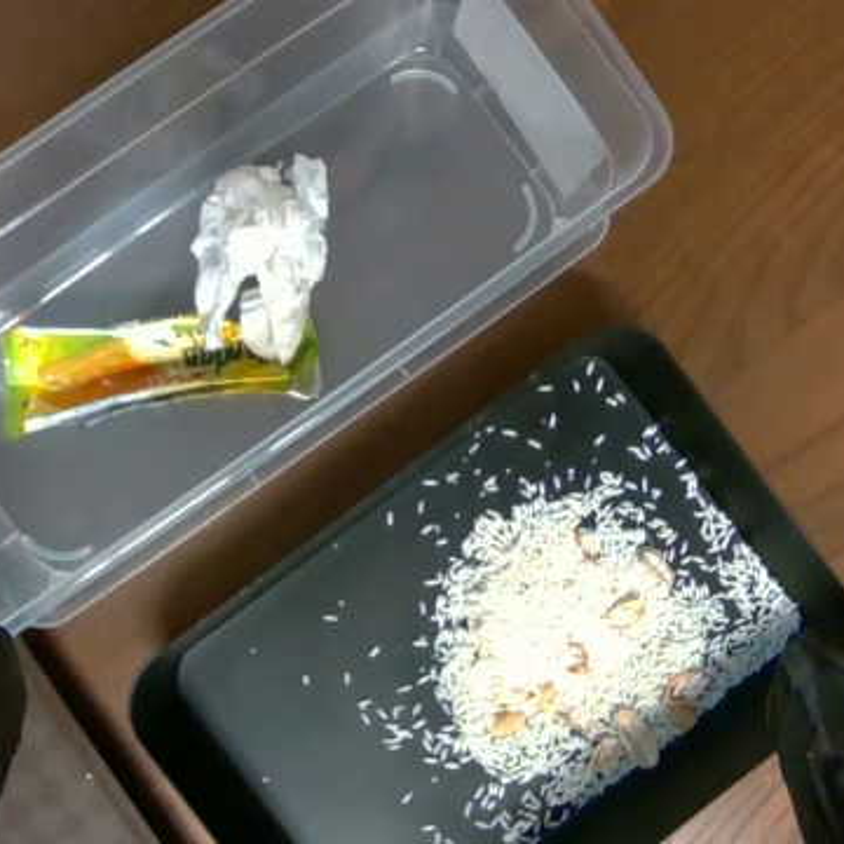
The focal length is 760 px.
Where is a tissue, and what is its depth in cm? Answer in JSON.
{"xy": [261, 237], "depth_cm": 31.4}
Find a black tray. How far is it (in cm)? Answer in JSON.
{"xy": [256, 737], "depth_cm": 34.7}
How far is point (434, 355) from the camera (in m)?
0.349
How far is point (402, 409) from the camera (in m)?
0.354
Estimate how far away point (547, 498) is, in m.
0.351
